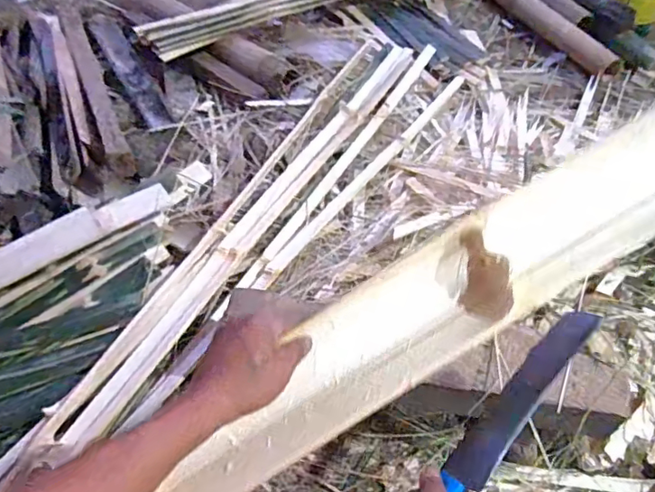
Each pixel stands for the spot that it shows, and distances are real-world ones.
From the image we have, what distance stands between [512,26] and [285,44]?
2.209 feet

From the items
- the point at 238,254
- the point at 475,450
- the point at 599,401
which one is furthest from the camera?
the point at 238,254

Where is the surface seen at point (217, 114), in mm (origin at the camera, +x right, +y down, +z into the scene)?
(-244, -303, 1337)

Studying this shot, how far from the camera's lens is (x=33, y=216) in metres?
1.127

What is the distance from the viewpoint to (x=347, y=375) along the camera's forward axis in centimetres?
54.0

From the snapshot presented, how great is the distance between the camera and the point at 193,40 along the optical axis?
1.475m

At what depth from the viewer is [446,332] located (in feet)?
1.739

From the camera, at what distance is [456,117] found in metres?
1.213

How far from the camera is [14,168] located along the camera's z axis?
1069 millimetres

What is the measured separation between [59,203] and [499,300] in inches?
37.02

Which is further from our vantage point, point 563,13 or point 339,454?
point 563,13

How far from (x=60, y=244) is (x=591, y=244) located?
33.55 inches

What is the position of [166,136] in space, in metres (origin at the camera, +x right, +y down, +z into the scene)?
(-0.344, -0.236, 1.272)

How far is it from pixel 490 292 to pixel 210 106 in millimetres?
1010

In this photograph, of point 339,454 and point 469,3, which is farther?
point 469,3

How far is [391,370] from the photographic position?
1.715 ft

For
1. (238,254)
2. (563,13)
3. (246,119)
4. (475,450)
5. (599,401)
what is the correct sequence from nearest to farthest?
(475,450)
(599,401)
(238,254)
(246,119)
(563,13)

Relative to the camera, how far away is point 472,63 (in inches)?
54.71

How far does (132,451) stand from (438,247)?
319mm

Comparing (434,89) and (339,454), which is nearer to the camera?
(339,454)

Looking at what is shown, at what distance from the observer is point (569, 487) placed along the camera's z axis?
0.751 metres

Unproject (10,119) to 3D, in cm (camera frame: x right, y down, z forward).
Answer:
(-60.4, -23.9, 115.6)

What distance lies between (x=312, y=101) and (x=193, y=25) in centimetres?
43.9
